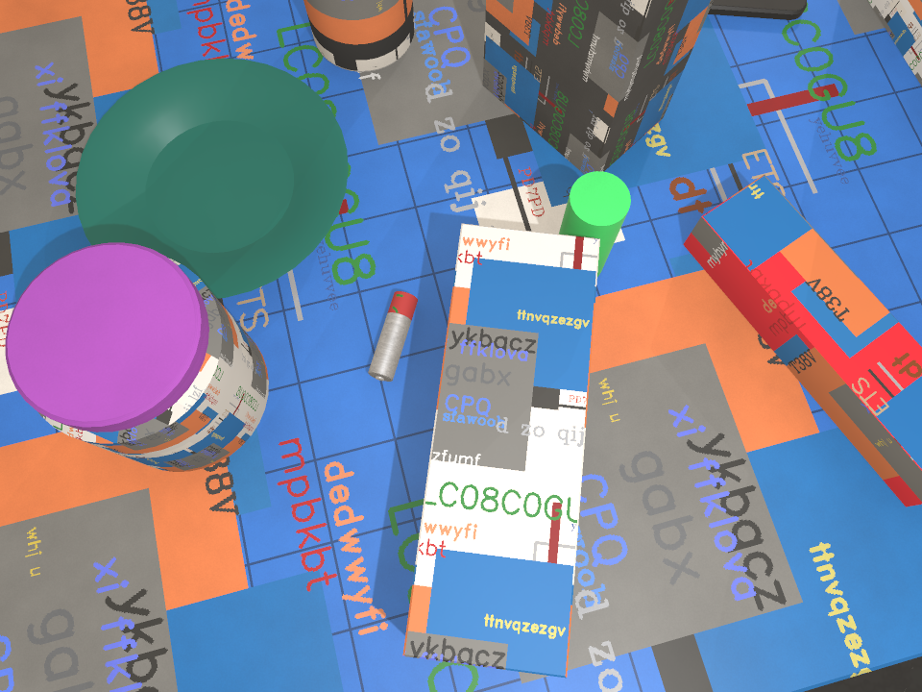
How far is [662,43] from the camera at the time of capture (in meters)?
0.375

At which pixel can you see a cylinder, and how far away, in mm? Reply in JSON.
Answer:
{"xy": [596, 210], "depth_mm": 378}

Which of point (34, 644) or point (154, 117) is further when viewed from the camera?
point (154, 117)

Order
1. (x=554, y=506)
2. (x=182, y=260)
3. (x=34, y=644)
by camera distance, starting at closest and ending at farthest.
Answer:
1. (x=554, y=506)
2. (x=34, y=644)
3. (x=182, y=260)

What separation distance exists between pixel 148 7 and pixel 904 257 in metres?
0.504

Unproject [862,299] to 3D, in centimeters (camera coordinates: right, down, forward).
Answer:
(21.3, -2.5, 40.6)

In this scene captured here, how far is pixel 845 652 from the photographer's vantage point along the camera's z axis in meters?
0.390

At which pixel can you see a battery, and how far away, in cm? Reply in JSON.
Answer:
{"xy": [393, 336], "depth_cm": 42.5}

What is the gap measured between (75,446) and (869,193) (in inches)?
19.17

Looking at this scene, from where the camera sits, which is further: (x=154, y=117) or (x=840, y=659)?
(x=154, y=117)

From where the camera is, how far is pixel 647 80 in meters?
0.401

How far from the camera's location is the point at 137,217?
455 mm

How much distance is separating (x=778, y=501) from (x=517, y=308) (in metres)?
0.182

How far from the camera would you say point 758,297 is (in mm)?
419

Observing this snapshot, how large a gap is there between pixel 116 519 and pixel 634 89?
13.97 inches

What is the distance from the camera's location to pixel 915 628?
39.3cm

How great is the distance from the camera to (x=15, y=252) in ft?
1.498

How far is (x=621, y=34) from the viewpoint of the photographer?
1.157 feet

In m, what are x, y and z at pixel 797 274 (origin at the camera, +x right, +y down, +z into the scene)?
(0.180, -0.038, 0.410)
